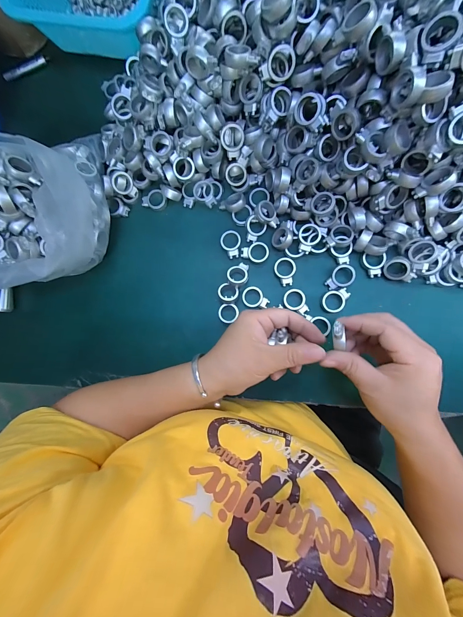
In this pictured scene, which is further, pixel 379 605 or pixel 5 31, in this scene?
pixel 5 31

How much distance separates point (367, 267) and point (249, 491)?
0.859 feet

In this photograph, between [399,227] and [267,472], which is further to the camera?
[399,227]

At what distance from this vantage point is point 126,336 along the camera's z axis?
349 mm

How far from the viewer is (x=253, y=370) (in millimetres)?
229

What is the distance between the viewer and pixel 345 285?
30.7 centimetres

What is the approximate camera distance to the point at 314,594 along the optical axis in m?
0.148

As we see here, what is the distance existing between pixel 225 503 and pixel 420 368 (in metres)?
0.181

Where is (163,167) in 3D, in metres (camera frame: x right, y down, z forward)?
(-0.083, -0.171, 0.314)

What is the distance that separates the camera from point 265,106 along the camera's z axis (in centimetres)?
27.4

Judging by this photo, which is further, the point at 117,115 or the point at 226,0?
the point at 117,115

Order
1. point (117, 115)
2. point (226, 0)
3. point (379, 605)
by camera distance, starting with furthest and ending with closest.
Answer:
point (117, 115) → point (226, 0) → point (379, 605)

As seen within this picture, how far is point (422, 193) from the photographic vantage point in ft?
0.838

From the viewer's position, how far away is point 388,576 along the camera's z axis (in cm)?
16.3

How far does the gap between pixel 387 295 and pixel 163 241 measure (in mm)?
291

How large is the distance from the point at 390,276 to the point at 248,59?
0.265m

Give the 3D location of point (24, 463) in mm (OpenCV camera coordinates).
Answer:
(-143, 106, 173)

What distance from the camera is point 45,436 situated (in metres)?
0.213

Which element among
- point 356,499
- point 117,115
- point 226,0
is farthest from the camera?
point 117,115

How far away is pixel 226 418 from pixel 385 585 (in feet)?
0.480

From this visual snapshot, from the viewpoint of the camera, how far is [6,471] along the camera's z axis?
16.3cm

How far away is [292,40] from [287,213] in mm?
157

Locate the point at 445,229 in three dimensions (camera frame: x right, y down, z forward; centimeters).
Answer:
(22.6, -8.3, 27.6)
